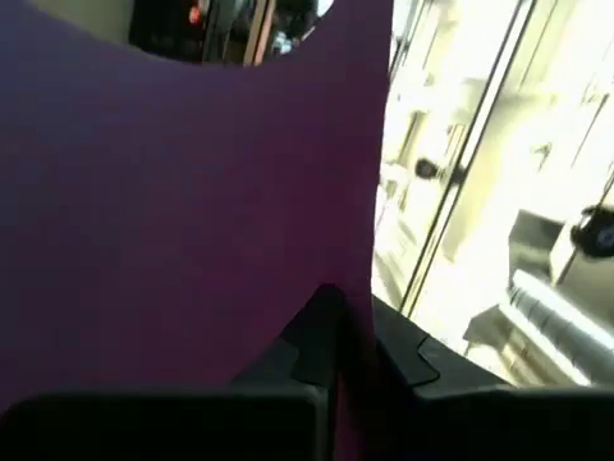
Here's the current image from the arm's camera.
pixel (172, 200) / the purple sheet near (125, 219) distance: 0.02 m
pixel (322, 309) ↔ pixel (585, 283) distance: 3.08 m
extra depth of pixel (409, 229) over pixel (172, 200): 3.97 m
camera proximity pixel (322, 309) vs the purple sheet near (125, 219): pixel (322, 309)
camera-to-pixel (462, 272) distance: 3.38 m
distance between pixel (292, 341) and pixel (554, 51): 4.03 m
measured distance pixel (409, 229) to pixel (462, 272): 0.87 m
